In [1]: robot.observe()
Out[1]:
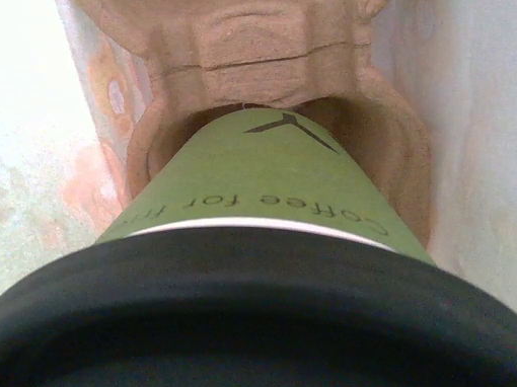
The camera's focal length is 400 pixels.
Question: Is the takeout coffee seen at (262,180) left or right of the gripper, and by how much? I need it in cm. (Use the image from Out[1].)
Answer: right 0.4 cm

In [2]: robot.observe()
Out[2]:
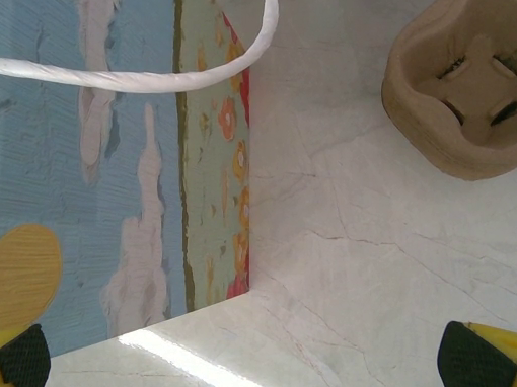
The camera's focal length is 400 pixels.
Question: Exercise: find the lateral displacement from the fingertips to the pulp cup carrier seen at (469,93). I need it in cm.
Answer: right 15.2 cm

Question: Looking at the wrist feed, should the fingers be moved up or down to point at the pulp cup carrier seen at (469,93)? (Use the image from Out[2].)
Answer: up

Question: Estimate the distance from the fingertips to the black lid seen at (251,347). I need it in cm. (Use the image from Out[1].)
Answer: roughly 3.7 cm

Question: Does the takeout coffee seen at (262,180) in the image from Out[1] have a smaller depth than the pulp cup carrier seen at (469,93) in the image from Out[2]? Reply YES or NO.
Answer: YES

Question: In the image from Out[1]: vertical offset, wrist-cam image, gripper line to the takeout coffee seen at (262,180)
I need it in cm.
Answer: up 3.5 cm

